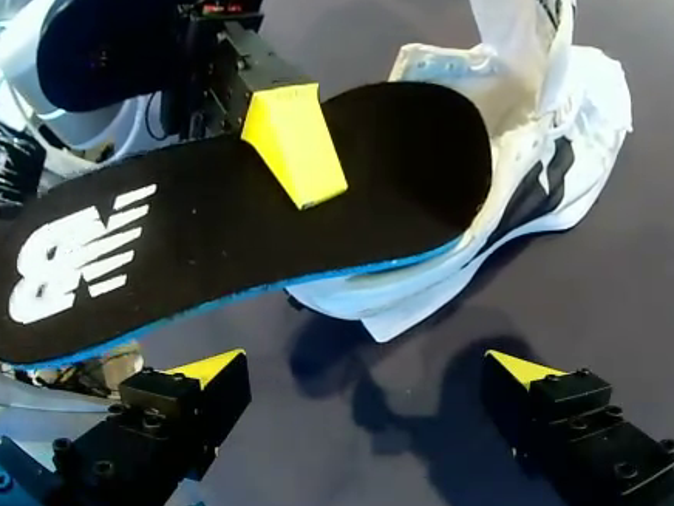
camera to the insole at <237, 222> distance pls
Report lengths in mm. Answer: 91
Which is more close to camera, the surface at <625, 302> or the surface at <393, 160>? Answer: surface at <393, 160>
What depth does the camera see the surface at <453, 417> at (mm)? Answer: 186
